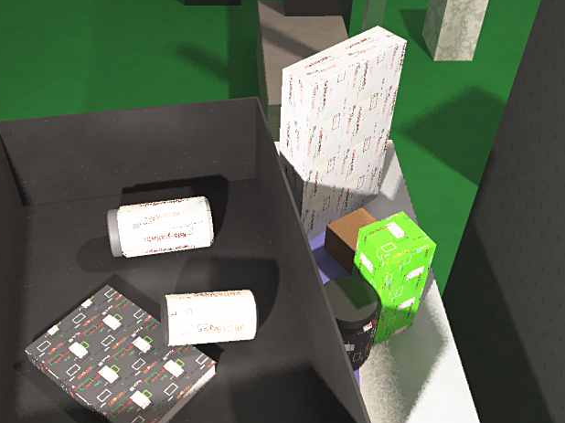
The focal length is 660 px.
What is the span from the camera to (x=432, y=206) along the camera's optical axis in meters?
2.18

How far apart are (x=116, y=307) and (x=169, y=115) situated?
0.31m

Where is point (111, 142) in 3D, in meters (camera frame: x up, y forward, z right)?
(0.110, 1.036, -0.269)

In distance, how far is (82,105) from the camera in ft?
8.26

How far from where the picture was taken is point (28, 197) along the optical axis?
1075 millimetres

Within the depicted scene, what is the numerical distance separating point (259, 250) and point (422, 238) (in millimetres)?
297

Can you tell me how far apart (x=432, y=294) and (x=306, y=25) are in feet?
5.66

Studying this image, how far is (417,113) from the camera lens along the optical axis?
2.56 m

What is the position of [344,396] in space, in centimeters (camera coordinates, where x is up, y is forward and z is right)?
(-20.5, 72.0, 6.8)

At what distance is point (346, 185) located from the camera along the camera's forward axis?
3.400 feet

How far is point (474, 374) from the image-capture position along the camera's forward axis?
1.41 meters

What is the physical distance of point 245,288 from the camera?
0.97m

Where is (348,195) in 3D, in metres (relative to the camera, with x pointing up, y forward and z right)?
(0.025, 1.060, 0.107)

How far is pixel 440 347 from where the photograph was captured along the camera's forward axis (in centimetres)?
91.5

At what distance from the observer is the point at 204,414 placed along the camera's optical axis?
82.4 centimetres
